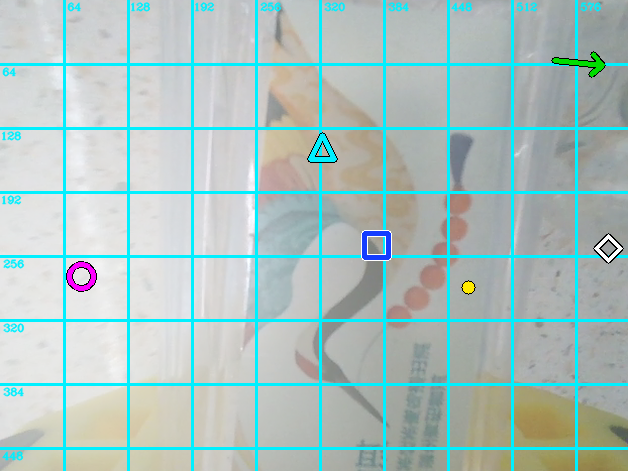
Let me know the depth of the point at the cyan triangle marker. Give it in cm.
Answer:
About 5.5 centimeters
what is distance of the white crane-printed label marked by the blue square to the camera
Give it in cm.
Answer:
About 5.8 centimeters
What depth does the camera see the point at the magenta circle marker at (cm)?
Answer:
About 11.3 centimeters
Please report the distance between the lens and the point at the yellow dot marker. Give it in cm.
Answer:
About 5.8 centimeters
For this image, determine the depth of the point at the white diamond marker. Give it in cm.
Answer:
About 12.8 centimeters
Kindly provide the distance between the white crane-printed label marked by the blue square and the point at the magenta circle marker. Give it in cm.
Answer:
About 9.4 centimeters
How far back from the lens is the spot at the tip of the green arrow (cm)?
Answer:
About 11.9 centimeters
